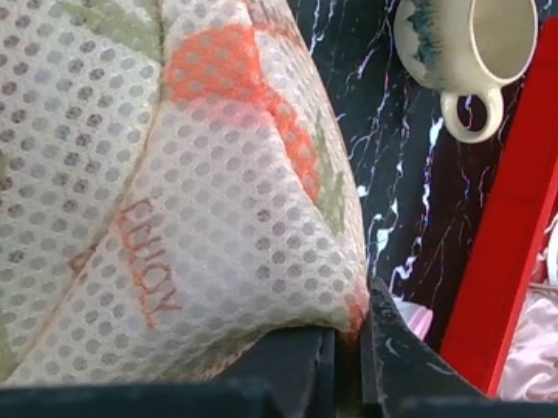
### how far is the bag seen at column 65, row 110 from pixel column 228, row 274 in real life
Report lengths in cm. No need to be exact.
4 centimetres.

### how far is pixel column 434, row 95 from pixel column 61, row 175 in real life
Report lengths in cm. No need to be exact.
45 centimetres.

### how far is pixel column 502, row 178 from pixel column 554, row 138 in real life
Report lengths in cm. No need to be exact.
6 centimetres.

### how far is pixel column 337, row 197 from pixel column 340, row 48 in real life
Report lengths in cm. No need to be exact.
36 centimetres.

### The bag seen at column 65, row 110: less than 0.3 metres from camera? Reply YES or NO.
YES.

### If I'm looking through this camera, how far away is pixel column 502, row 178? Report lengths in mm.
561 millimetres.

